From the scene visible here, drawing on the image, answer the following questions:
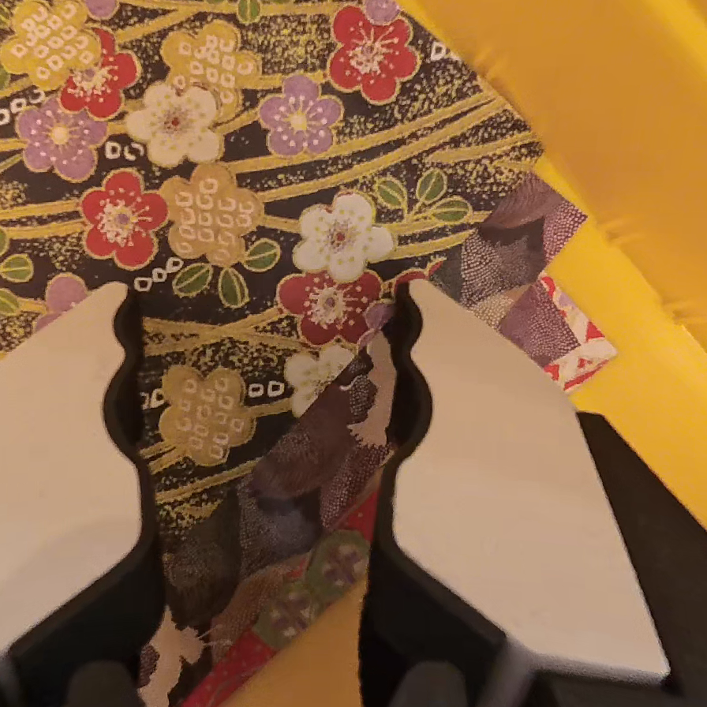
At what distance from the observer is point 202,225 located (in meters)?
0.14

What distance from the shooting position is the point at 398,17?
14.3cm

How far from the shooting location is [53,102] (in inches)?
5.35

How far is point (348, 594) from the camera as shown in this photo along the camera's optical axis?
0.493ft

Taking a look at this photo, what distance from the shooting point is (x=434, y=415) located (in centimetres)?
9.2

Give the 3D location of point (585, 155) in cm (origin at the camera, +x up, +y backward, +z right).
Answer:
(4.2, -13.9, 4.7)

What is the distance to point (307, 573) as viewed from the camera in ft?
0.49

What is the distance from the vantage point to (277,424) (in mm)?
145

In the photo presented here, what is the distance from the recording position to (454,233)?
147 millimetres

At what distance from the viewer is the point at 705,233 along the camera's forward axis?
0.13 meters
